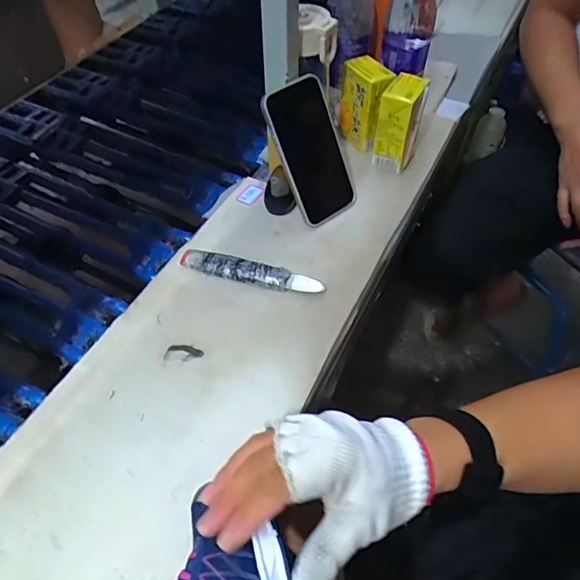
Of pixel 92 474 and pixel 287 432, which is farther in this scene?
pixel 92 474

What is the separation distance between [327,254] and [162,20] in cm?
89.5

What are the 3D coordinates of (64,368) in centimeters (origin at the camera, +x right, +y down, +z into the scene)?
(-27.3, 9.5, 57.6)

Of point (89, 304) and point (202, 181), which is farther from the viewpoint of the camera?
point (202, 181)

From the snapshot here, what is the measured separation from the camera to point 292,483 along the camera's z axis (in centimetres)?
29.7

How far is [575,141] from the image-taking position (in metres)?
0.730

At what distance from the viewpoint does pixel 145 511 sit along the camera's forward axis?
0.396 m

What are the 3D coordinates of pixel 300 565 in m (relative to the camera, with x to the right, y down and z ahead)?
(0.006, 0.170, 0.293)

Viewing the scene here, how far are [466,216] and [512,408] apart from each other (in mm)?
433

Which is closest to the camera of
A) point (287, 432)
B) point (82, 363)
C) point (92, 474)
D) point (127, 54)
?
point (287, 432)

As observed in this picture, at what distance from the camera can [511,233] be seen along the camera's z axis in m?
0.789

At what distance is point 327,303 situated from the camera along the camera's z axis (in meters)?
0.520

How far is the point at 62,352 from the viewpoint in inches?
22.62

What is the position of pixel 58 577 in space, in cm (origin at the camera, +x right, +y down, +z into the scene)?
(-17.8, 22.1, 36.6)

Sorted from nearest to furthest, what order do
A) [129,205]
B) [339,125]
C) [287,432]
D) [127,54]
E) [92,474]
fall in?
[287,432] → [92,474] → [339,125] → [129,205] → [127,54]

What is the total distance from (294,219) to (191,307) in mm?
167

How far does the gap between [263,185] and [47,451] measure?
0.400m

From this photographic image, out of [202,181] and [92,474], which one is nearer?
[92,474]

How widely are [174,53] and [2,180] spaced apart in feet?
1.529

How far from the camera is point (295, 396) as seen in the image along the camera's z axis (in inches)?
18.04

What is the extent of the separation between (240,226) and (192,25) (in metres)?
0.733

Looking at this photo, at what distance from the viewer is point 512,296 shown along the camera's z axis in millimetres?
1231

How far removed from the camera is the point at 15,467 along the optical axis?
414mm
